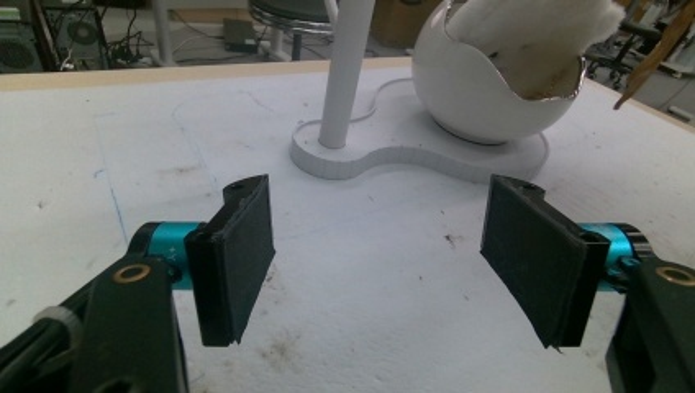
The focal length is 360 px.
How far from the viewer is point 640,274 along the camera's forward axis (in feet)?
0.22

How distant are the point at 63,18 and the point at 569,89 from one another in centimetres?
157.6

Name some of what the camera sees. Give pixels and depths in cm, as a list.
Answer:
- white egg-shaped bowl (492, 90): 25.2 cm

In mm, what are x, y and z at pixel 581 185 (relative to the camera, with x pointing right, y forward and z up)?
(209, 316, 10)

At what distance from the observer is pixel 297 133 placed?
0.27m

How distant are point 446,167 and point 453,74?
0.233 ft

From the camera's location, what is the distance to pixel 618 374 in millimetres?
69

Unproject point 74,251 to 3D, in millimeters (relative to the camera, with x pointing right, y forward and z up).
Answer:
(-134, 173, -27)

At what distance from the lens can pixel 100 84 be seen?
29.4cm

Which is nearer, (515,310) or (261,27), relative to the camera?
(515,310)

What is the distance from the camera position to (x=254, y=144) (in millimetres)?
269

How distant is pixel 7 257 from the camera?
16.4cm

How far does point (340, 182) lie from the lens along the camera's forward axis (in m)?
0.25

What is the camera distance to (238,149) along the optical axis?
0.26 metres

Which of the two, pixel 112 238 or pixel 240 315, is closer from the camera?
pixel 240 315

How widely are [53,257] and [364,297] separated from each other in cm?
15.2

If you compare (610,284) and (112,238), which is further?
(112,238)

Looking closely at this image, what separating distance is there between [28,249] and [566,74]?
38.5 centimetres
